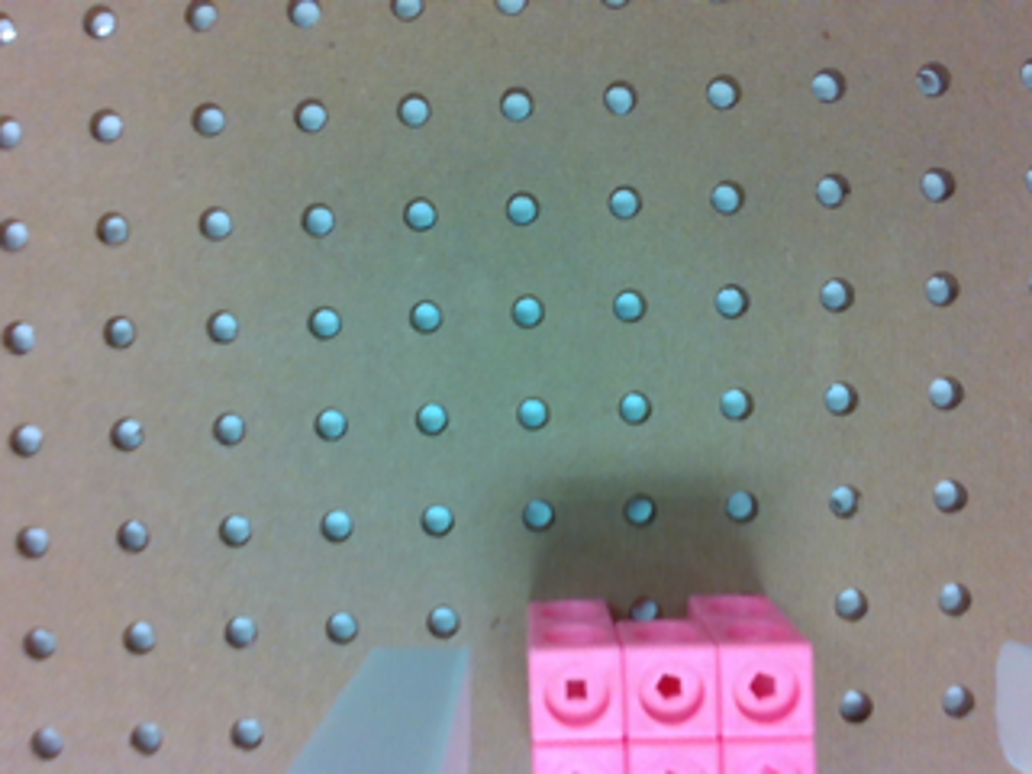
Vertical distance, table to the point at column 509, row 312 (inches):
0.0
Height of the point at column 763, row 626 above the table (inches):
1.0
